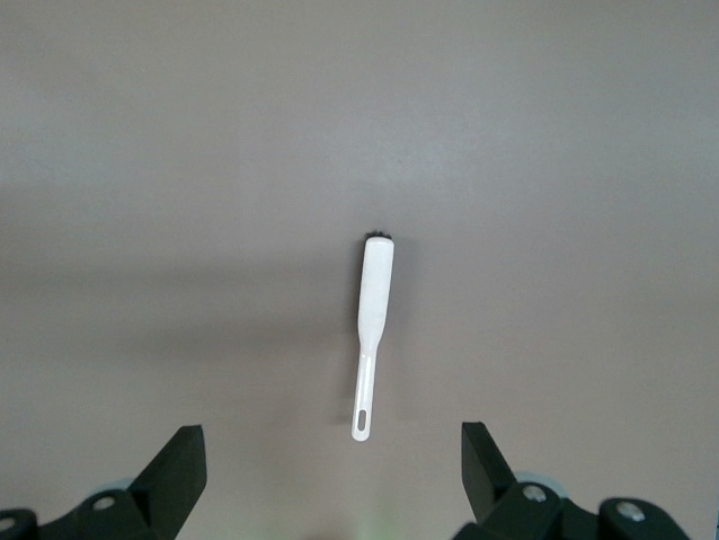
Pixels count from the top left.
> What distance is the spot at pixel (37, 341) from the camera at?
It's 63.4cm away.
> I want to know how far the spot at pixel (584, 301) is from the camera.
65.3cm, roughly.
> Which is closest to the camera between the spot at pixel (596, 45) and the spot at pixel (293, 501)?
It looks like the spot at pixel (596, 45) is nearer.
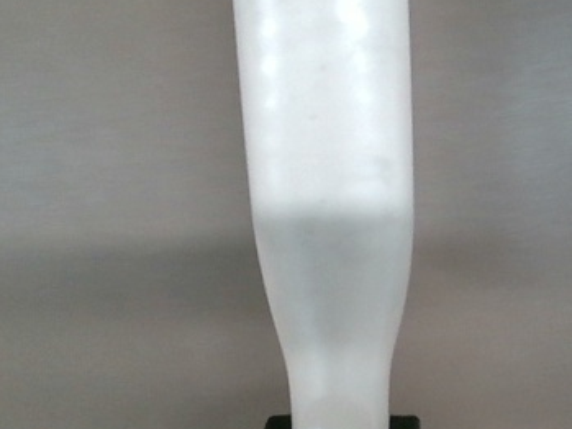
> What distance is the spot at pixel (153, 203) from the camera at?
It's 26.6cm away.
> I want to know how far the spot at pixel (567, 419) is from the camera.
22.6cm, roughly.
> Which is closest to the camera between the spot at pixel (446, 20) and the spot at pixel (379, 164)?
It looks like the spot at pixel (379, 164) is nearer.
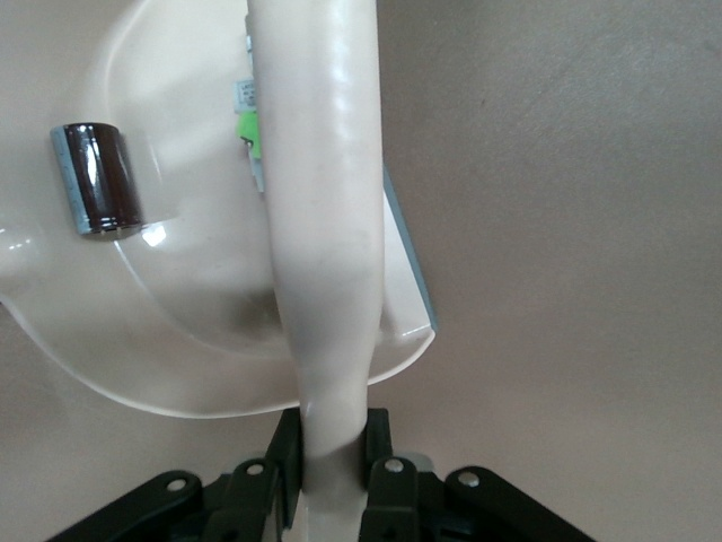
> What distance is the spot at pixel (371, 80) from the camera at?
It's 13.9cm away.
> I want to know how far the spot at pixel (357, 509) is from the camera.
15.7cm, roughly.
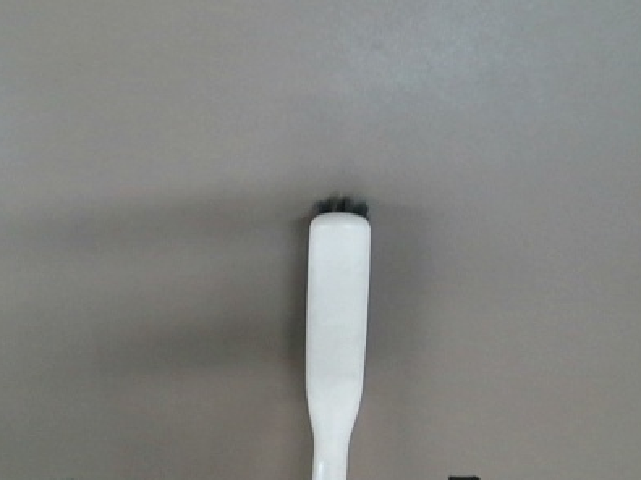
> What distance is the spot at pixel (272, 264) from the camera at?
It's 44.3cm away.
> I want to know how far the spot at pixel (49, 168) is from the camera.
43.6cm, roughly.
